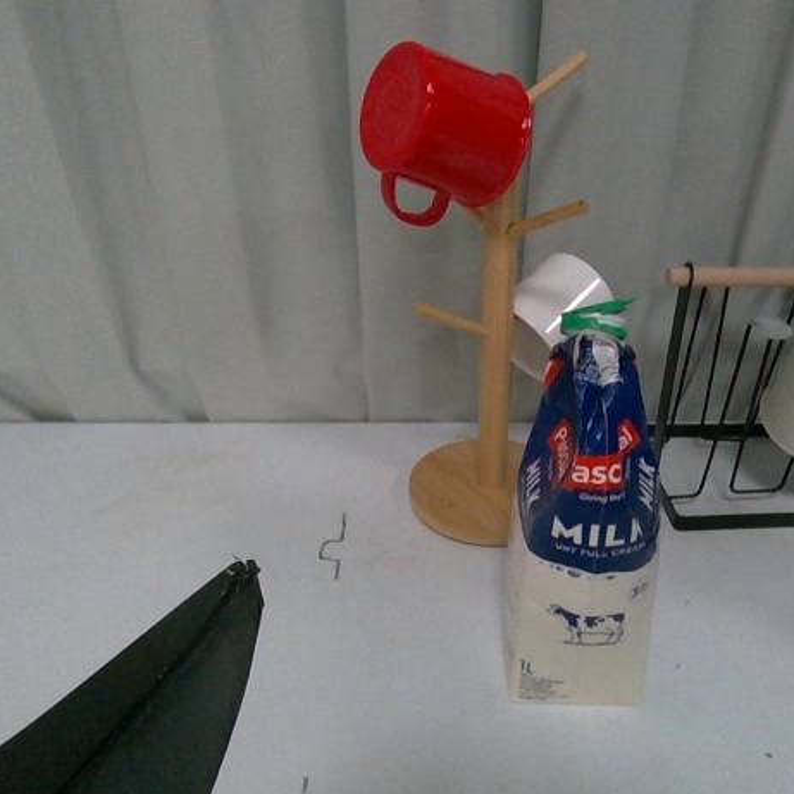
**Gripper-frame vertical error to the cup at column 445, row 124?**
up: 28 mm

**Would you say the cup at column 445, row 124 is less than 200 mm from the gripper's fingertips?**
no

